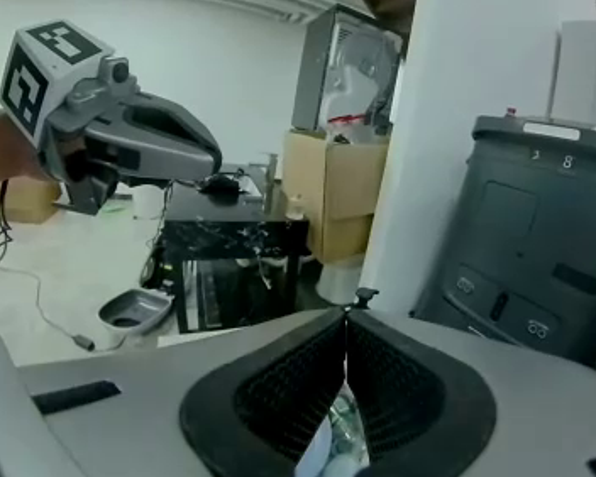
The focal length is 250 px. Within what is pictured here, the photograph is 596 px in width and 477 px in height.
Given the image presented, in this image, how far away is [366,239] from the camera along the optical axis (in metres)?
1.016

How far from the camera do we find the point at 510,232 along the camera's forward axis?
50.9cm

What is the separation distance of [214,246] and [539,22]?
190.8cm

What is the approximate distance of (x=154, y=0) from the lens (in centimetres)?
194.1

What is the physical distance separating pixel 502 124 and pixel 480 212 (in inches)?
9.80

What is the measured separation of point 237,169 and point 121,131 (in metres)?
1.245

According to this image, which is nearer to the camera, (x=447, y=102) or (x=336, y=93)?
(x=447, y=102)

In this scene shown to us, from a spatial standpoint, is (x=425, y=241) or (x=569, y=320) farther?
(x=425, y=241)

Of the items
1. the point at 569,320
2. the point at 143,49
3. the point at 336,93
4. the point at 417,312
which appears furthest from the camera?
the point at 143,49

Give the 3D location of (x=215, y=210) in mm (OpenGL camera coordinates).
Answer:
(-298, 95, -924)

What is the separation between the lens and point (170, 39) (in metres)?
2.205

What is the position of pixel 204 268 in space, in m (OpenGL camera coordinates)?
(-0.515, -0.170, -1.423)

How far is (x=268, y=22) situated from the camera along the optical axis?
2.433 metres

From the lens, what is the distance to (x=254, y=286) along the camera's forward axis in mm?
1382

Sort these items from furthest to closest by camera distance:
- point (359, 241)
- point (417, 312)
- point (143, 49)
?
point (143, 49), point (359, 241), point (417, 312)

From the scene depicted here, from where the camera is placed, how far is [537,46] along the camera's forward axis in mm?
716

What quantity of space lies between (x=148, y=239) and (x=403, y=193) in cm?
214.7

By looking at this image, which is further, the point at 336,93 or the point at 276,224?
the point at 336,93

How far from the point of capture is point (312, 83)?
1.472 m

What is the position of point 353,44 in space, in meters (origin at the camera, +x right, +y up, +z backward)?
(0.308, 1.207, -1.276)

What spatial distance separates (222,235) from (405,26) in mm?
2273

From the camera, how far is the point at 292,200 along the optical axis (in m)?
0.934

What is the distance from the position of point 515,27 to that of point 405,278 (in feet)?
4.156
